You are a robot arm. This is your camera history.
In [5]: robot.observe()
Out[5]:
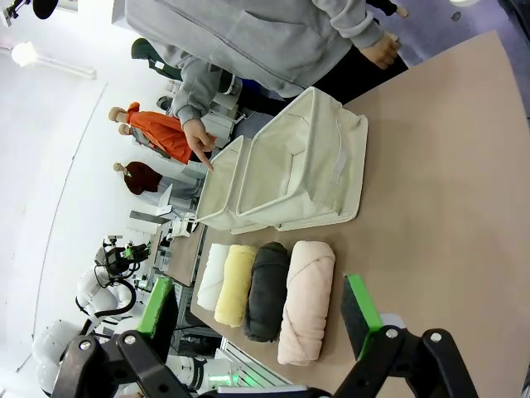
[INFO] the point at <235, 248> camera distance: 0.777m
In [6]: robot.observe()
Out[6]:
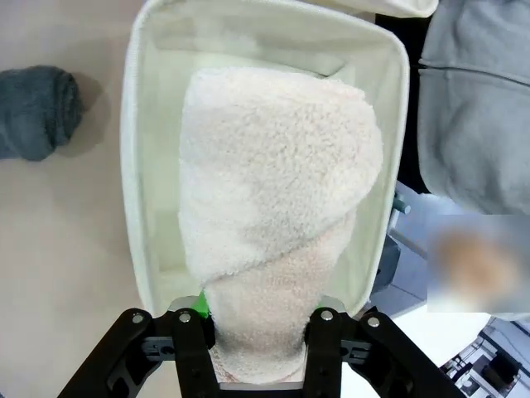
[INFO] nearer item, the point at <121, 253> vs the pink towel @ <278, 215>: the pink towel @ <278, 215>
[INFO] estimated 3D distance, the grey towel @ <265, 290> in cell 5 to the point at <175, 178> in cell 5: 4.767m
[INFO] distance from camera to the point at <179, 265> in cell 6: 0.327m
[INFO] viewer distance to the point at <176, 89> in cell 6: 0.263m
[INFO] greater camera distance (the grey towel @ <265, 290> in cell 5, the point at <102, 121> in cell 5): the point at <102, 121> in cell 5
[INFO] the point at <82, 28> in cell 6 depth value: 0.204m
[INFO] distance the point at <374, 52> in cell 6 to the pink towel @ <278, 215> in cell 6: 0.222m
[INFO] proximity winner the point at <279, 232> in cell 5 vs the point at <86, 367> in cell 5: the point at <86, 367> in cell 5
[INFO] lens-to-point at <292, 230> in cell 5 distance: 0.685m
